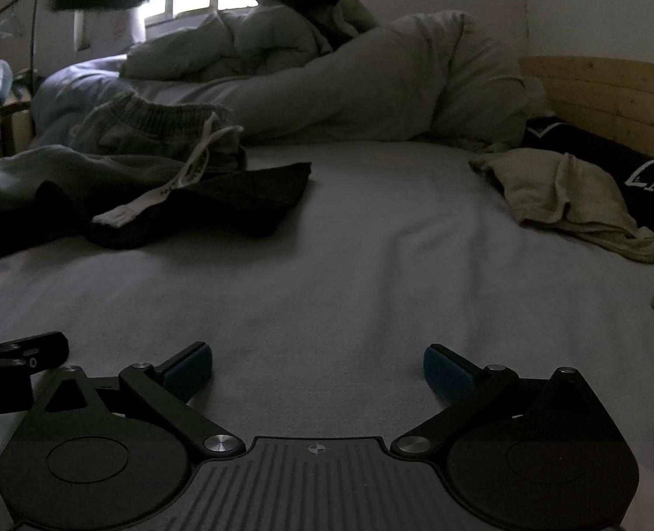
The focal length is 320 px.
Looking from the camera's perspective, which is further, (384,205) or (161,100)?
(161,100)

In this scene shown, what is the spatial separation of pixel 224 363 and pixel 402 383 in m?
0.075

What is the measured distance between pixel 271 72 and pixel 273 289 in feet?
2.090

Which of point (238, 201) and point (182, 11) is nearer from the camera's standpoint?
point (238, 201)

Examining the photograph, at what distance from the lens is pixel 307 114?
582 mm

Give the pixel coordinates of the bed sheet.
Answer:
(344, 282)

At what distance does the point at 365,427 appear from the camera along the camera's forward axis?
0.347 feet

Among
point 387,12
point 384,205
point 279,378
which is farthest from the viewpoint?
point 387,12

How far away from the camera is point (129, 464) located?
0.040m

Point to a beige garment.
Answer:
(561, 194)

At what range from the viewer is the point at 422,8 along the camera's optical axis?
3.121 feet

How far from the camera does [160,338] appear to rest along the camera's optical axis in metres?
0.138

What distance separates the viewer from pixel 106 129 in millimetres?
330

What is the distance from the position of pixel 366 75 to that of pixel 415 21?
268mm

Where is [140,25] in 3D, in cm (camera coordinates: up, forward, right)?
(95.7, 85.6, -73.4)

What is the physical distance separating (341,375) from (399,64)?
69.9cm

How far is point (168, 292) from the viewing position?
16.9cm

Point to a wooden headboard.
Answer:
[605,94]

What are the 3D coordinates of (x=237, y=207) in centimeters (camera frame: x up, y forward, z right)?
(4.0, 21.6, -6.2)

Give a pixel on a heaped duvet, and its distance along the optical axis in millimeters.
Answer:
(365, 77), 577 millimeters

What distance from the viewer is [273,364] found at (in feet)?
0.426
